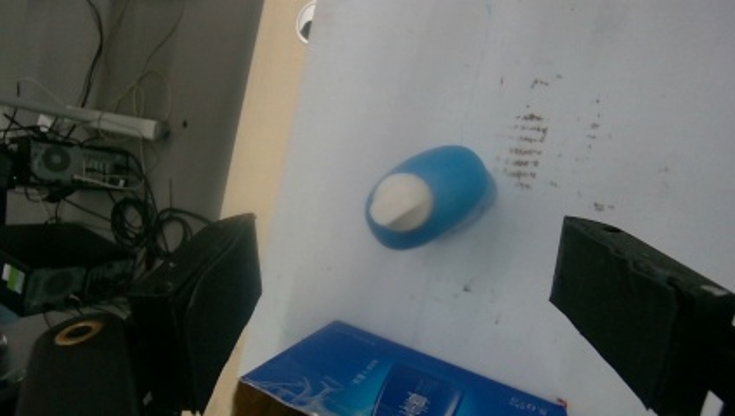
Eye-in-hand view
**Which is the closer of the two, pixel x=217, y=16 or the white cap located at x=399, y=200?**
Between pixel x=217, y=16 and the white cap located at x=399, y=200, the one closer to the camera is the white cap located at x=399, y=200.

**Looking at this photo, is pixel x=238, y=397 or pixel x=104, y=215 farther from where the picture was taken?**
Of pixel x=238, y=397 and pixel x=104, y=215, the more remote from the camera is pixel x=104, y=215.

**Tell me which of pixel x=468, y=39 and pixel x=39, y=290 sits nearer to the lens.**
Of pixel x=468, y=39 and pixel x=39, y=290, the camera is closer to pixel x=468, y=39.

**Which is closest to the camera between pixel x=42, y=229 and pixel x=520, y=68?**
In this photo, of pixel x=42, y=229 and pixel x=520, y=68, the one closer to the camera is pixel x=520, y=68.

**Estimate the true distance between the white cap located at x=399, y=200 and pixel x=39, y=290. [cm] A rough figure will do.**
The Euclidean distance from the white cap located at x=399, y=200 to pixel x=39, y=290 measures 149 cm.

